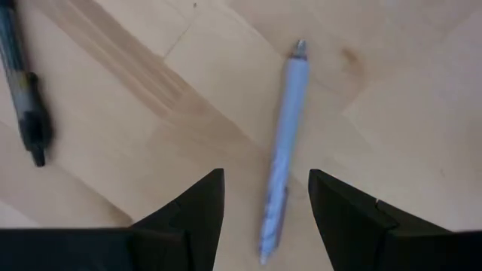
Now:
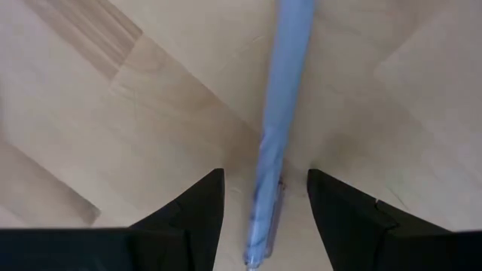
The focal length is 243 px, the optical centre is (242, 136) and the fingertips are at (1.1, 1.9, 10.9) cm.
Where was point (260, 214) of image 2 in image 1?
[271, 213]
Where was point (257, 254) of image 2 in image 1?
[269, 245]
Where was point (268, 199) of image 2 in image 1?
[278, 201]
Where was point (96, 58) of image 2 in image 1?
[151, 103]
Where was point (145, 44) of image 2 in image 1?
[191, 94]
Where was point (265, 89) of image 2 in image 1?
[276, 127]
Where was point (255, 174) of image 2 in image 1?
[269, 183]
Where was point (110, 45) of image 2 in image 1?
[163, 94]
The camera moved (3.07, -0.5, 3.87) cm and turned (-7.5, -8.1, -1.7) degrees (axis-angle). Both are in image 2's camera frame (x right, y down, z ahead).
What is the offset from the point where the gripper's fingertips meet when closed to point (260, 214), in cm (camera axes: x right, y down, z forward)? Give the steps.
Same point in image 1: (271, 213)
Lens distortion: small
Corrected for the turn = (271, 213) rotated by (7.5, 8.1, 1.7) degrees = (303, 182)
Disparity in x = 303 − 260 = 43 px
Pixels from centre = 303 − 242 = 61 px
Depth = (focal length × move right − pixels from centre × move ahead) ÷ disparity = (243 × 3.07 − 61 × 3.87) ÷ 43 = (746.01 − 236.07) ÷ 43 = 509.94 ÷ 43 = 11.9 cm
Right of the camera = (x − centre x) × depth ÷ focal length = (260 − 242) × 11.9 ÷ 243 = 0.9 cm
Down from the camera = (y − centre y) × depth ÷ focal length = (214 − 136) × 11.9 ÷ 243 = 3.8 cm
From the fingertips = (right, down, depth) − fingertips = (0.9, 3.8, 11.9) − (1.1, 1.9, 10.9) = (-0.2, 1.9, 1.0) cm
Would the fingertips close on that exact spot? no
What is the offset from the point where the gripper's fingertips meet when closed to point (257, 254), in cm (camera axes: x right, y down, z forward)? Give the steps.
Same point in image 1: (269, 245)
Lens distortion: small
Corrected for the turn = (269, 245) rotated by (7.5, 8.1, 1.7) degrees = (300, 212)
Disparity in x = 300 − 257 = 43 px
Pixels from centre = 300 − 242 = 58 px
Depth = (focal length × move right − pixels from centre × move ahead) ÷ disparity = (243 × 3.07 − 58 × 3.87) ÷ 43 = (746.01 − 224.46) ÷ 43 = 521.55 ÷ 43 = 12.1 cm
Right of the camera = (x − centre x) × depth ÷ focal length = (257 − 242) × 12.1 ÷ 243 = 0.7 cm
Down from the camera = (y − centre y) × depth ÷ focal length = (254 − 136) × 12.1 ÷ 243 = 5.9 cm
From the fingertips = (right, down, depth) − fingertips = (0.7, 5.9, 12.1) − (1.1, 1.9, 10.9) = (-0.4, 4.0, 1.2) cm
Would the fingertips close on that exact spot? no
